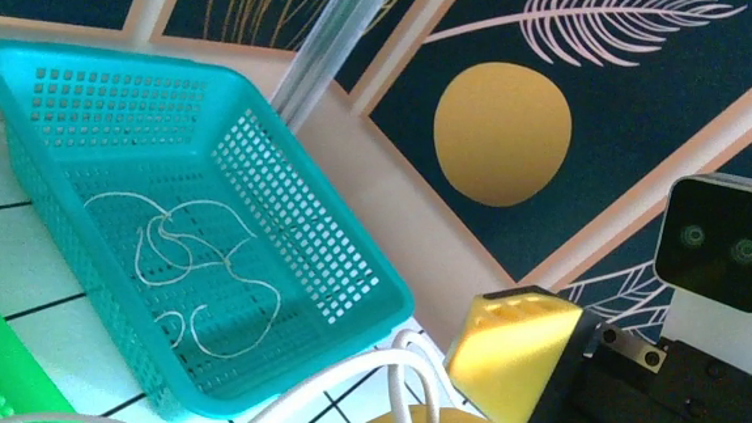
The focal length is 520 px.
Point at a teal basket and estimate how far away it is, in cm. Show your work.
Pixel: (301, 203)
Opposite edges: (68, 263), (291, 132)
Size in the image = √((291 − 68)² + (263 − 132)²) = 259 px
Actual size ≈ 25.4 cm
Distance = focal length × actual size ÷ size in the image = 520 × 25.4 ÷ 259 = 51.0 cm
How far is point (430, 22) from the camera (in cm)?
65.0
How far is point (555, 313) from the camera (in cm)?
18.4
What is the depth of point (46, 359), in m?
0.38
